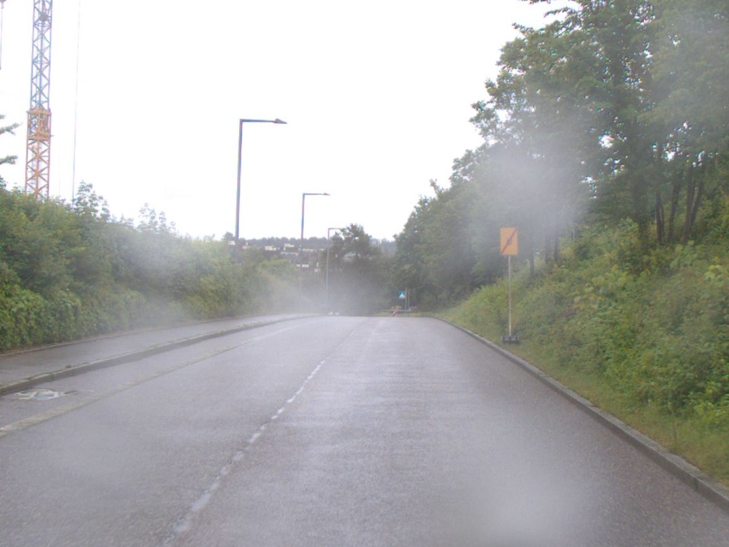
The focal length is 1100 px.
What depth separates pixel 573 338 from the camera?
1810 cm

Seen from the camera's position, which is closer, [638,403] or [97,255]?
[638,403]

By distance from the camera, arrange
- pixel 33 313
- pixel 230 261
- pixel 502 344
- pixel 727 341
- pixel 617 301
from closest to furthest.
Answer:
pixel 727 341, pixel 617 301, pixel 33 313, pixel 502 344, pixel 230 261

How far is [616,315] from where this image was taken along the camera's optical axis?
17.4m

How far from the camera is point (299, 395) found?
14.3 metres

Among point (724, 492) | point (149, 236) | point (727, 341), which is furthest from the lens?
point (149, 236)

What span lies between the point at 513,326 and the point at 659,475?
18733mm

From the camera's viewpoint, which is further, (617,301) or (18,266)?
(18,266)

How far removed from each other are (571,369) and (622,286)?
144 inches

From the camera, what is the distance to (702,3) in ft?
47.6

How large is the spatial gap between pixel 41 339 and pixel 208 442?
12610 mm

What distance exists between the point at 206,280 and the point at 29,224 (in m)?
18.8

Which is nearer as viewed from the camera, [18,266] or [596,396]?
[596,396]

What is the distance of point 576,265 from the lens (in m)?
33.7

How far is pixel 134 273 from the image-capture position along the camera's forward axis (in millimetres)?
31128

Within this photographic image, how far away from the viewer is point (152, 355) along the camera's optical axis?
2177 cm

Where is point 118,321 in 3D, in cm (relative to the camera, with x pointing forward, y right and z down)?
(2764, -611, 114)

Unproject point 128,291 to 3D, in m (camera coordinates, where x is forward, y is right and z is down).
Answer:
(29.68, -6.31, 0.46)

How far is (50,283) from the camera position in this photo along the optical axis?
873 inches

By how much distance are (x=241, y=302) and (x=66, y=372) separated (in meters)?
28.8

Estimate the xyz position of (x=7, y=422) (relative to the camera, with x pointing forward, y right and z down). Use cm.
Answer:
(1147, -367, 146)

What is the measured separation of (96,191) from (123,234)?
55.8 inches

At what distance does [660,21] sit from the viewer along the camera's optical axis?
1511 centimetres
